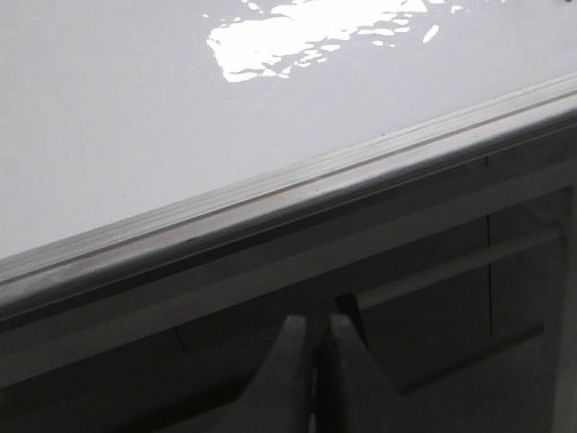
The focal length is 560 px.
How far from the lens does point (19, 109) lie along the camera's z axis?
241 mm

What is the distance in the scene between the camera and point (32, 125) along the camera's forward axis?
24.0 cm

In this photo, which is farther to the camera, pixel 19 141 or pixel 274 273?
pixel 274 273

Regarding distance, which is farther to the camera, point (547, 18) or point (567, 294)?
point (567, 294)

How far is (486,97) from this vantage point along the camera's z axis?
24.6 centimetres

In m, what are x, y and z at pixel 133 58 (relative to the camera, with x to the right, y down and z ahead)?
(-0.067, -0.068, 0.245)

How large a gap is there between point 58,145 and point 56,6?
62mm

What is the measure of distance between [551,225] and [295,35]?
0.21 m

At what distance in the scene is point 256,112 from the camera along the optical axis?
0.797ft

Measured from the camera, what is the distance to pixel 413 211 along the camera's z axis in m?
0.27

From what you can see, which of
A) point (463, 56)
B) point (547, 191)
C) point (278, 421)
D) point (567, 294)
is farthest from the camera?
point (567, 294)

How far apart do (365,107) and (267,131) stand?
0.144 ft

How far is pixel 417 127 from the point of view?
243mm

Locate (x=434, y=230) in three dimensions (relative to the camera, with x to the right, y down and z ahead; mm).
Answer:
(79, 7, 300)

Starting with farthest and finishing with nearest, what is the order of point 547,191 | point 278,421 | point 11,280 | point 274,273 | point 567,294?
point 567,294 > point 547,191 > point 274,273 > point 11,280 > point 278,421

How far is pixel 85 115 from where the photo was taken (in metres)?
0.24

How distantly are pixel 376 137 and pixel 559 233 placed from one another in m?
0.18

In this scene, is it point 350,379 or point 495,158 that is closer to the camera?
point 350,379

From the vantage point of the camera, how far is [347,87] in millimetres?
246

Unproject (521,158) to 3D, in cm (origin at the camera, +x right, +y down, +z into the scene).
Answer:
(11.0, -2.8, 26.1)

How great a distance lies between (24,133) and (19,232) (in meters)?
0.04

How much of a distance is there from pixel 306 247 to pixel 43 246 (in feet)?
0.36

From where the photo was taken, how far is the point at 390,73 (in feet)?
0.81
